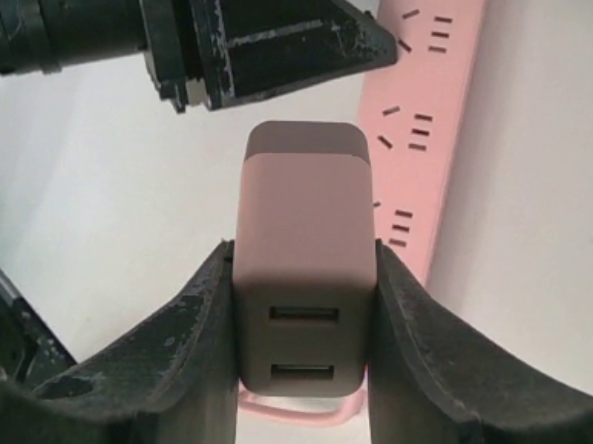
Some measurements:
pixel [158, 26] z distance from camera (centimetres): 22
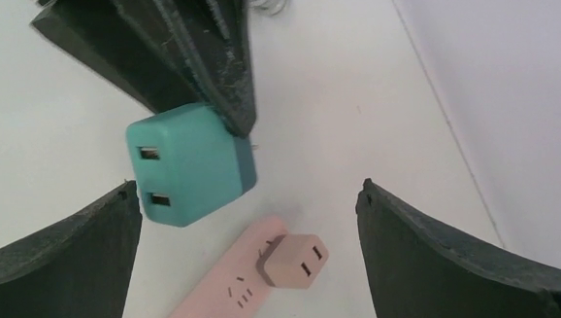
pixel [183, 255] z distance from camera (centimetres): 35
